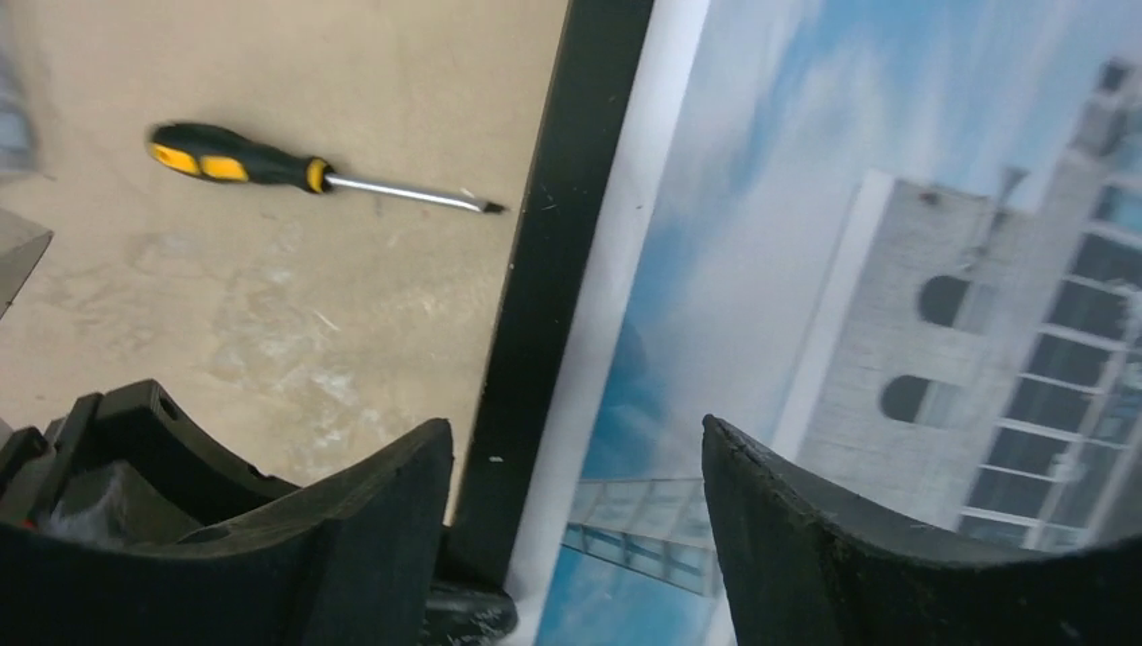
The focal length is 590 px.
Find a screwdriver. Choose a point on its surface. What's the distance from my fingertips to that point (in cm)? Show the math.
Where the fingertips would meet: pixel (574, 434), depth ≈ 14.8 cm
Screwdriver: pixel (204, 151), depth ≈ 30.5 cm
Forward = object depth - fingertip depth = 30.5 - 14.8 = 15.7 cm
Right of the fingertips ≈ -19.7 cm
Down from the fingertips ≈ -12.1 cm
Straight-line distance = √(forward² + right² + down²) = √(15.7² + (-19.7)² + (-12.1)²) = 27.9 cm
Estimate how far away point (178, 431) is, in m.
0.152
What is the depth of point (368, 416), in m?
0.340
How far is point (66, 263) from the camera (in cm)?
37.2
